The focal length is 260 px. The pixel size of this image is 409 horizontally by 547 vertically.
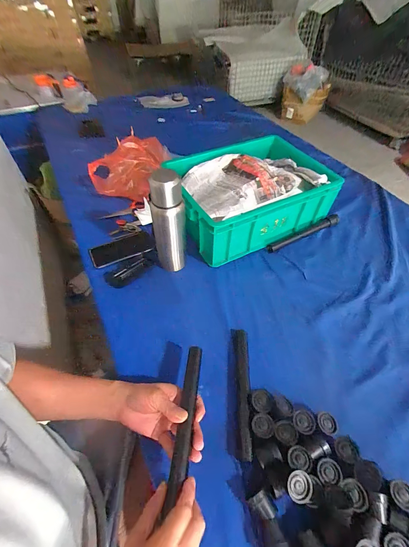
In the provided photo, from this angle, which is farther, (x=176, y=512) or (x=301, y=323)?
(x=301, y=323)

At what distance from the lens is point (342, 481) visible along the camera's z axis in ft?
1.208

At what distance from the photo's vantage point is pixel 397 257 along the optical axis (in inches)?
25.99

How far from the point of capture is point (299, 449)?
0.395m

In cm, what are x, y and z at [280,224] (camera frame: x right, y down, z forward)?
(19.7, -12.7, 66.7)

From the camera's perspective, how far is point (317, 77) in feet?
7.244

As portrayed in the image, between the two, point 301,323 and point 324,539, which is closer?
point 324,539

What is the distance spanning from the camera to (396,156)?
222.2cm

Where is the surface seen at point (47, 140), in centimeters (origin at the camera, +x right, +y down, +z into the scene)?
(-66.6, -56.4, 109.3)

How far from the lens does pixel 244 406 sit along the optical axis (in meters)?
0.438

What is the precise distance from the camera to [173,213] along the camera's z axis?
1.680 ft

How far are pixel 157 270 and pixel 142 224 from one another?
0.170m

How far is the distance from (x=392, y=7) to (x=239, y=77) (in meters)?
1.138

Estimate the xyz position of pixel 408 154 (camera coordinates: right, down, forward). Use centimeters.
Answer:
(162.8, -95.0, 205.8)

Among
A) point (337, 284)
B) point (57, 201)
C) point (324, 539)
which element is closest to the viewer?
point (324, 539)

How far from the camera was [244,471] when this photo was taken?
38.9 cm

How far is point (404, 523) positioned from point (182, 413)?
328 millimetres

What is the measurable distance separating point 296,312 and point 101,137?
3.247 feet

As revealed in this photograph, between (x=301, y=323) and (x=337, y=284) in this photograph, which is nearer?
(x=301, y=323)

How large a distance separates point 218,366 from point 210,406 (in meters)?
0.071

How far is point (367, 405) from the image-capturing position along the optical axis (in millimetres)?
454

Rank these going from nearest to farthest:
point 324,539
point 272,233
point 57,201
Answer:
1. point 324,539
2. point 272,233
3. point 57,201

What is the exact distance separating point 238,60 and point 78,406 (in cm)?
269.8
